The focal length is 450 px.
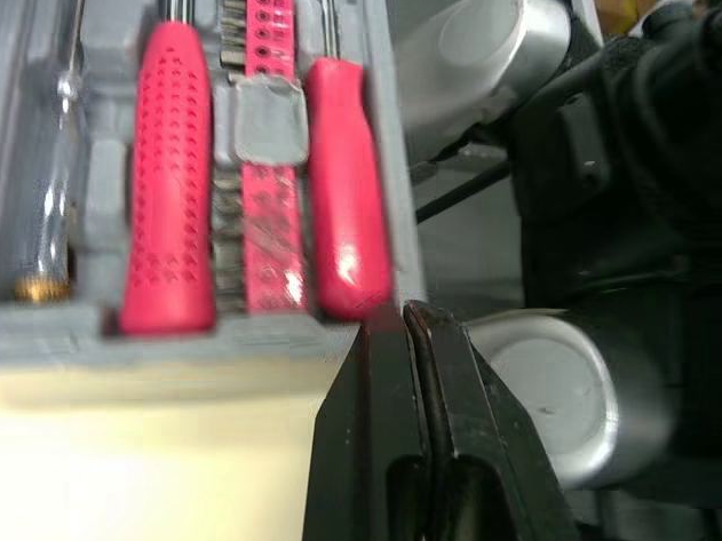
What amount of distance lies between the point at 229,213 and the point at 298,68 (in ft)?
0.173

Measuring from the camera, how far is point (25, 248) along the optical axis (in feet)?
0.382

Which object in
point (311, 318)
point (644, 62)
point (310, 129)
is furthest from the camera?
point (644, 62)

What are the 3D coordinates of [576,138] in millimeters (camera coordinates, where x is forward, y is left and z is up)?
(216, -103, 63)

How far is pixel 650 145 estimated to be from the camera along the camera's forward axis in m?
0.190

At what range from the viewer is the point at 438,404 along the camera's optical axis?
6.2cm

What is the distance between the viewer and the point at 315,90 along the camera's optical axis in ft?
0.438

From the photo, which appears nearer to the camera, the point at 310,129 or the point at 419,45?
the point at 310,129

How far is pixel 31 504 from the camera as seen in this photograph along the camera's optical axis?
109 millimetres

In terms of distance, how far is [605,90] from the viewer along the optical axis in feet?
0.685

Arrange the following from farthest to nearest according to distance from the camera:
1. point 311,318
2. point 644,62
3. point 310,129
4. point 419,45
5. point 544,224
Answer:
point 419,45 > point 544,224 > point 644,62 > point 310,129 > point 311,318

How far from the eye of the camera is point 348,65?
13.5 cm

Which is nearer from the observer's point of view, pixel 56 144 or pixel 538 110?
pixel 56 144

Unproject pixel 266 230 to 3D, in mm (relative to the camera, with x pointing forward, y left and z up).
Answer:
(117, 24, 10)

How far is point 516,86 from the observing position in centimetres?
26.6

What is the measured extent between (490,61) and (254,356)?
234mm

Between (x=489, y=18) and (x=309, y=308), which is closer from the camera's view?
(x=309, y=308)

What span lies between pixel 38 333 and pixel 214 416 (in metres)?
0.046

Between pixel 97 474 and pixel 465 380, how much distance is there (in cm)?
10.1

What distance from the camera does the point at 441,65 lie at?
0.946 ft

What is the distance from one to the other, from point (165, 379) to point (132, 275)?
2.7cm

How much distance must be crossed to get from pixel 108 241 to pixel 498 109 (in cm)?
23.7

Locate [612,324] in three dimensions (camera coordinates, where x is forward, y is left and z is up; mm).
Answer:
(213, -120, -26)
